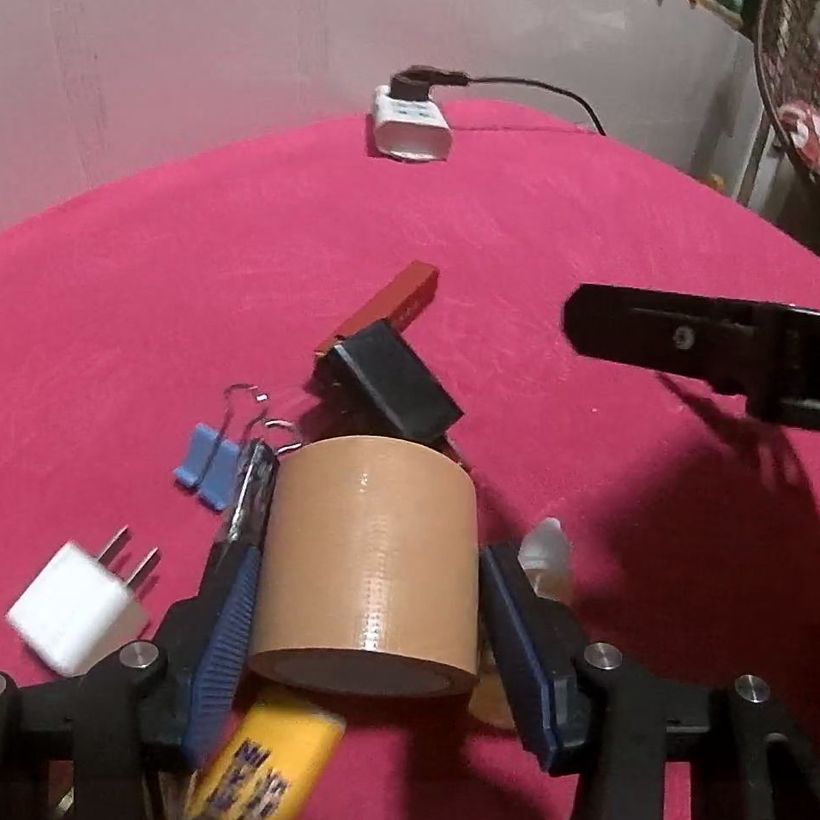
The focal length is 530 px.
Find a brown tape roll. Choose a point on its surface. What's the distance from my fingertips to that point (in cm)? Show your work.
Where the fingertips would meet: at (366, 568), depth ≈ 13.1 cm
Brown tape roll: at (366, 602), depth ≈ 9.2 cm
Forward = object depth − fingertip depth = 9.2 − 13.1 = -3.9 cm
Right of the fingertips ≈ 0.0 cm
Down from the fingertips ≈ -0.4 cm
Straight-line distance = √(forward² + right² + down²) = √((-3.9)² + 0.0² + (-0.4)²) = 3.9 cm
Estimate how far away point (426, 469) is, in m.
0.112
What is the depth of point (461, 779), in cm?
11.3
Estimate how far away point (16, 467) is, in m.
0.167
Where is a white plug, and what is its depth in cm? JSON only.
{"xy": [75, 613], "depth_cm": 11.1}
